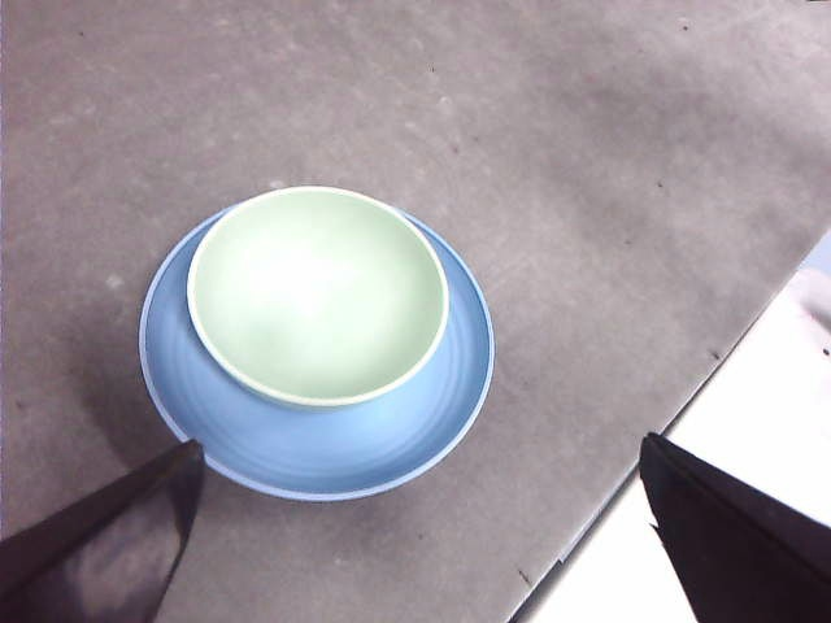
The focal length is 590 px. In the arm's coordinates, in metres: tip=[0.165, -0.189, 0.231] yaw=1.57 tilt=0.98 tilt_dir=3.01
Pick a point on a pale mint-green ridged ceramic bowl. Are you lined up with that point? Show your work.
Pale mint-green ridged ceramic bowl: pixel (318, 299)
Spot straight below the gripper: (347, 614)
Gap right in the image ≈ -0.032 m
Gap up in the image ≈ 0.177 m
Image right, in the arm's axes = (cos(yaw), sin(yaw)) = (cos(1.57), sin(1.57)) = (0.001, 1.000)
Image up, in the arm's axes = (-sin(yaw), cos(yaw)) = (-1.000, 0.001)
Move = gap right × image right + gap up × image up = -0.032 × (0.001, 1.000) + 0.177 × (-1.000, 0.001) = (-0.177, -0.032) m
Target = tip + move = (0.165, -0.189) + (-0.177, -0.032) = (-0.012, -0.221) m
Length of the move = √((-0.177)² + (-0.032)²) = 0.180 m
Lined up (within 0.02 m)? 0.180 ≥ 0.02, so no
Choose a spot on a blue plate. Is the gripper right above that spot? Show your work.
Blue plate: pixel (356, 451)
Spot straight below the gripper: (347, 614)
Gap right in the image ≈ -0.002 m
Gap up in the image ≈ 0.080 m
Image right, in the arm's axes = (cos(yaw), sin(yaw)) = (cos(1.57), sin(1.57)) = (0.001, 1.000)
Image up, in the arm's axes = (-sin(yaw), cos(yaw)) = (-1.000, 0.001)
Move = gap right × image right + gap up × image up = -0.002 × (0.001, 1.000) + 0.080 × (-1.000, 0.001) = (-0.080, -0.002) m
Target = tip + move = (0.165, -0.189) + (-0.080, -0.002) = (0.085, -0.191) m
Length of the move = √((-0.080)² + (-0.002)²) = 0.080 m
Lined up (within 0.02 m)? 0.080 ≥ 0.02, so no
